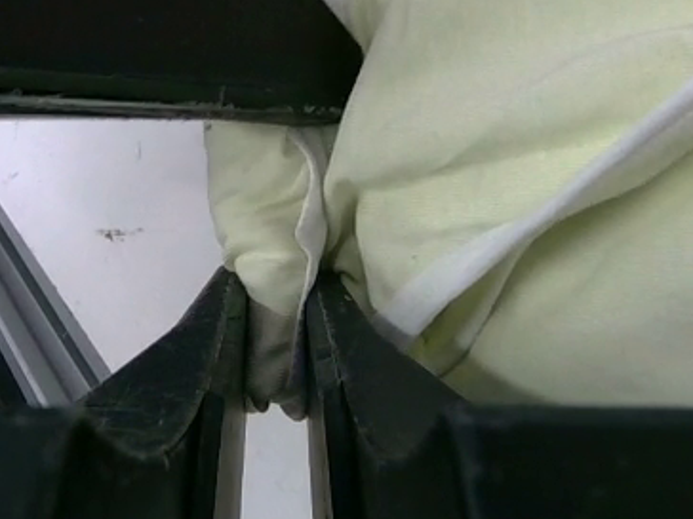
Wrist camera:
Estimate the distance from the camera to the spot at pixel (562, 76). Answer in centimeters.
Answer:
10.6 centimeters.
the spot at pixel (638, 493) or the spot at pixel (583, 403) nearer to camera
Answer:
The spot at pixel (638, 493).
camera to the spot at pixel (252, 65) distance pls
Answer in centimeters.
Answer:
11.9 centimeters.
depth from camera for the spot at pixel (105, 147)
Answer in centimeters.
Answer:
23.0 centimeters.
Distance of the spot at pixel (237, 101) from the lens, in centimeters?
Answer:
11.7 centimeters.
Could you estimate how far the spot at pixel (79, 162) is from the camera, in centimeters?
Answer:
24.4 centimeters.
Could you work out the distance between the spot at pixel (105, 147) and the spot at pixel (562, 76), in centimeters?
Answer:
16.4 centimeters.
